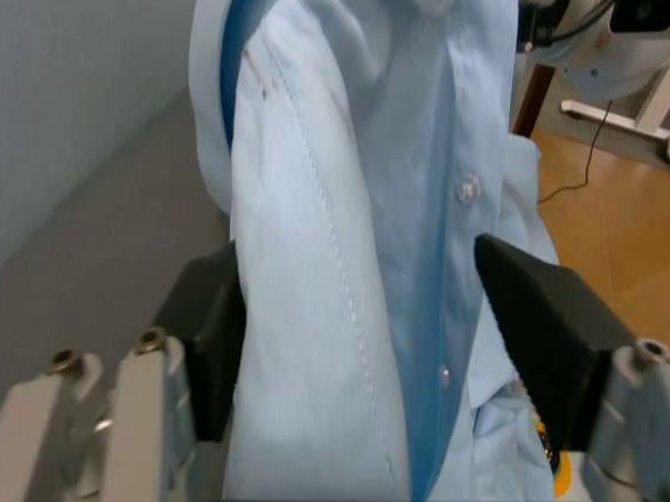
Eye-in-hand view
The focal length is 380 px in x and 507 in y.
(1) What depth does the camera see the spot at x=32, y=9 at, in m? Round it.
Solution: 0.45 meters
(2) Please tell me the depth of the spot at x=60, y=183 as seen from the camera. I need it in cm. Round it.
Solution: 53 centimeters
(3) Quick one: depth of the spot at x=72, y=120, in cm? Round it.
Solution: 53 centimeters
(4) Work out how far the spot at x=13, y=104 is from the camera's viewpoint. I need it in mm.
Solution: 455 millimeters
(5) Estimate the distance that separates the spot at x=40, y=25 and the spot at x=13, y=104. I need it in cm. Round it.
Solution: 8 centimeters
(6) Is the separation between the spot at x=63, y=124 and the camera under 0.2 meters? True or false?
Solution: false
